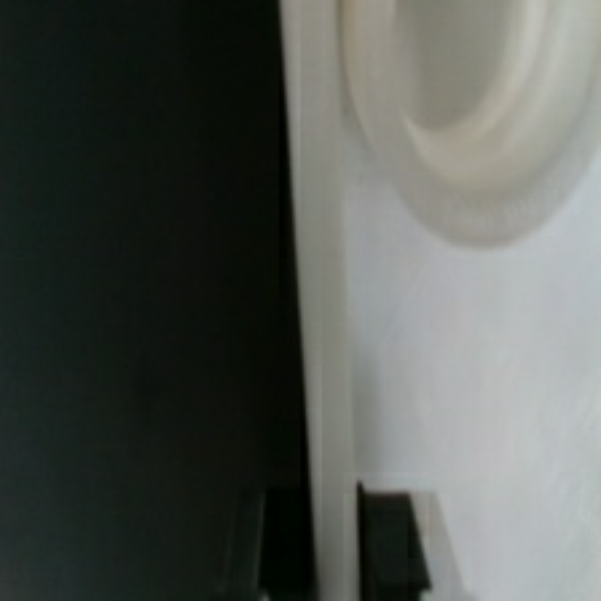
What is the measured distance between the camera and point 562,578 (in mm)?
101

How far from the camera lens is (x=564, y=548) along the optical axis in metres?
0.099

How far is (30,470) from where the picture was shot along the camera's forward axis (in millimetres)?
116

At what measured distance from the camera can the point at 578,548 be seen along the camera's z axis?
99mm

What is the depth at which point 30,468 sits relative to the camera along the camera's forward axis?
0.116 metres

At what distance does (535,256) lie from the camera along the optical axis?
88 mm

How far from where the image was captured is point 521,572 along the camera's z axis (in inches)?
3.97

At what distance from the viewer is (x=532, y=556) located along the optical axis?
0.328 ft
